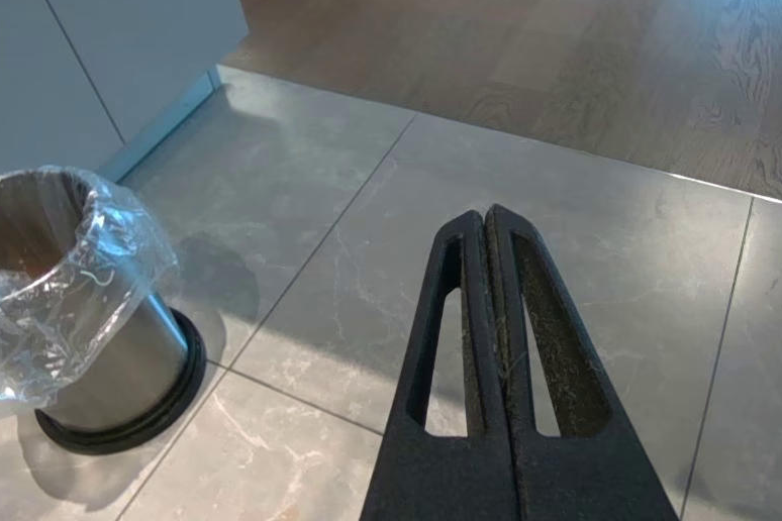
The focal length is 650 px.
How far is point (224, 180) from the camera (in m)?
1.08
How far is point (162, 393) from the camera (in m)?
0.80
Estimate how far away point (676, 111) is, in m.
1.13
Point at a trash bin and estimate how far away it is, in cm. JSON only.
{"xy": [73, 301], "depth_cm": 61.7}
